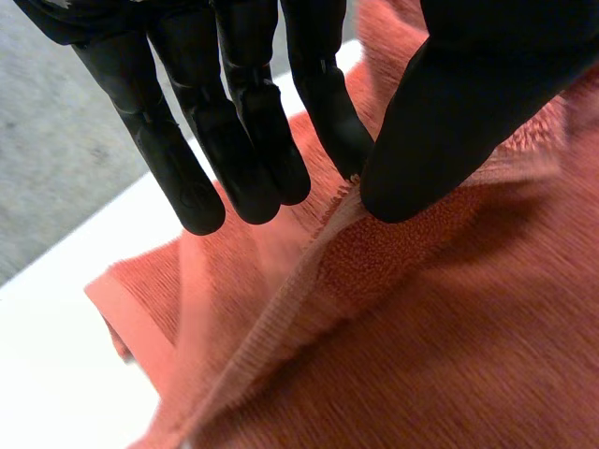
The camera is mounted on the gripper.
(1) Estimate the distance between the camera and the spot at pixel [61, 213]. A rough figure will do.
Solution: It's about 57 cm away.
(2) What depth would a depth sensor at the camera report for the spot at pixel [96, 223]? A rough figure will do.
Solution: It's about 55 cm away.
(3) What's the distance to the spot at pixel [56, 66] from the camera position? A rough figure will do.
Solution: I'd say 57 cm.
